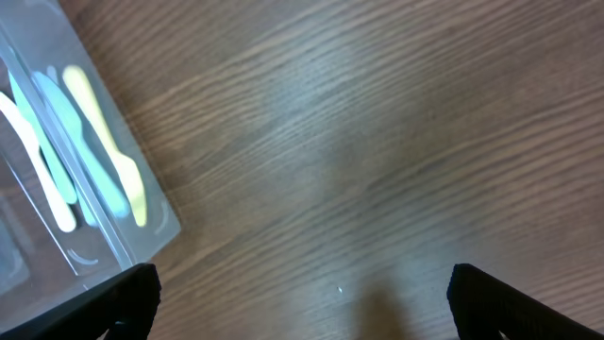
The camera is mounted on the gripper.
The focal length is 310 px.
| less depth (the spot at pixel (431,237) vs the spot at pixel (46,206)) | spot at pixel (431,237) |
| the spot at pixel (431,237)–the spot at pixel (319,160) distance (metres) | 0.129 |
| more distant: the spot at pixel (297,314) or the spot at pixel (562,219) | spot at pixel (297,314) |
| the spot at pixel (40,112) z distance from camera (metres) | 0.323 |
